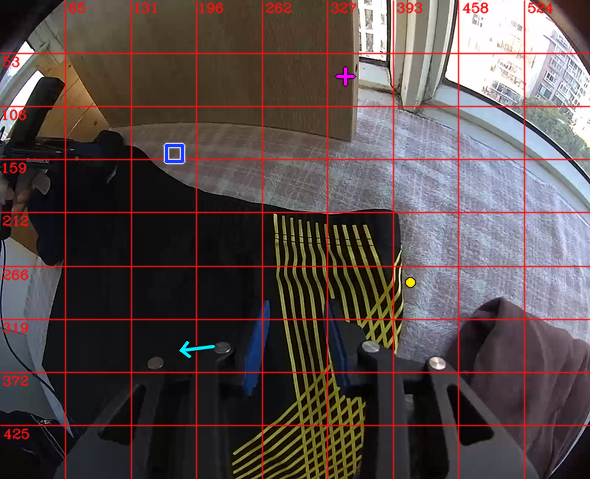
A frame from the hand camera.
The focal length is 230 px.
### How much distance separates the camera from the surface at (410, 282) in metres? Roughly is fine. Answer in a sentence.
It's 0.14m away.

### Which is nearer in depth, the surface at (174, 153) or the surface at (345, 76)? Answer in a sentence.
It looks like the surface at (345, 76) is nearer.

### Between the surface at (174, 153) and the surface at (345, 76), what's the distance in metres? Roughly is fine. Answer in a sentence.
I'd say 0.22m.

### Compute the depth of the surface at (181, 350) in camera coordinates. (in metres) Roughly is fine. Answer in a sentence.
The surface at (181, 350) sits about 0.15m away.

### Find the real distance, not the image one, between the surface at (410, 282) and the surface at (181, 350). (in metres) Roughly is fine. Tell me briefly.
Around 0.18m.

